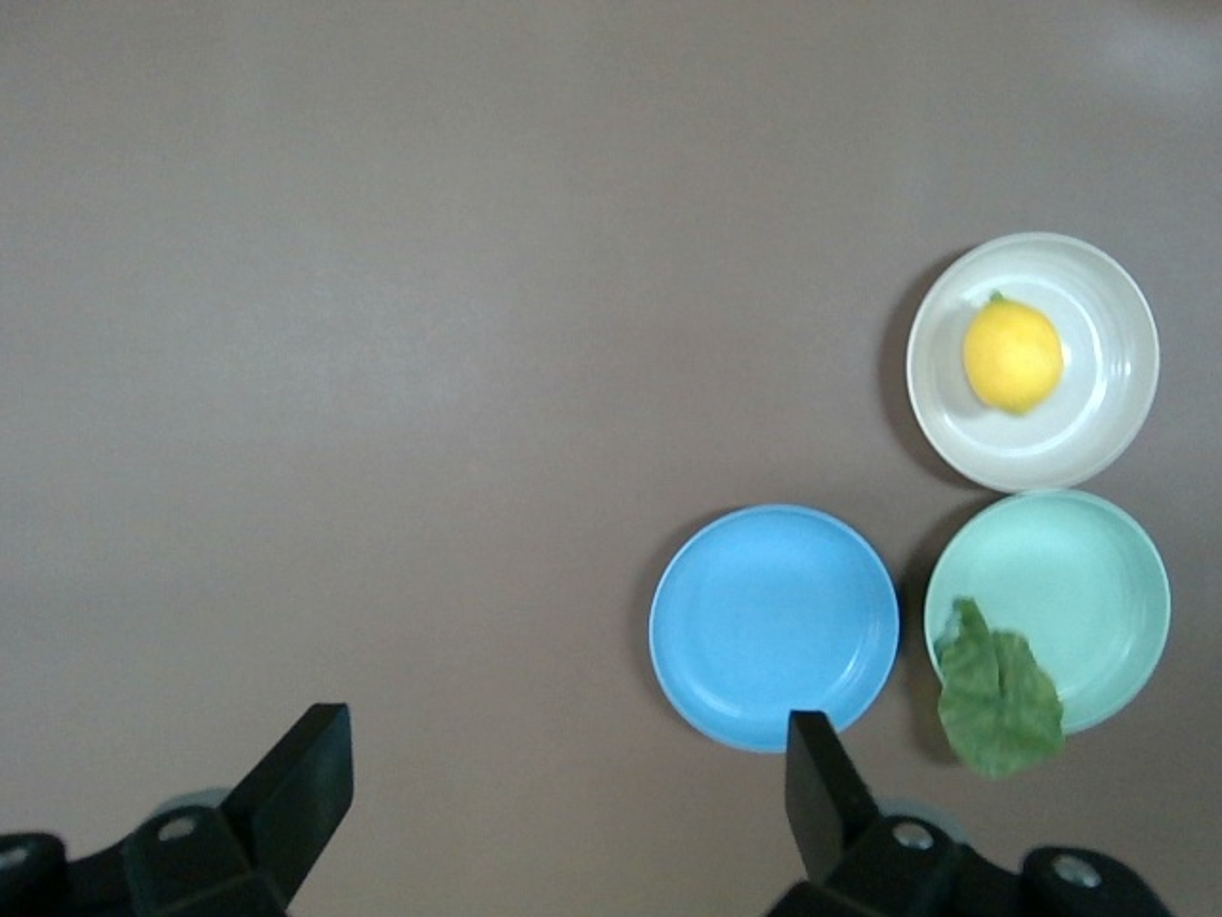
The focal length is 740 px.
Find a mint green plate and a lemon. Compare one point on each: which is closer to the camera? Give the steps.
Mint green plate: at (1058, 564), depth ≈ 59.7 cm
Lemon: at (1012, 342), depth ≈ 53.8 cm
Comparison: 53.8 < 59.7
Closer to the camera: lemon
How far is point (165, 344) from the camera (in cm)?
58.3
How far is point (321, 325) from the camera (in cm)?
58.4
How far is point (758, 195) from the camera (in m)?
0.581
